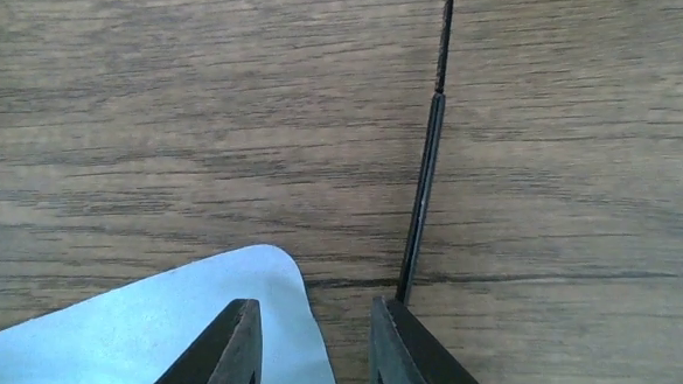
Quick one: fingertip distance to the light blue cloth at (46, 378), in centimeters?
Answer: 7.6cm.
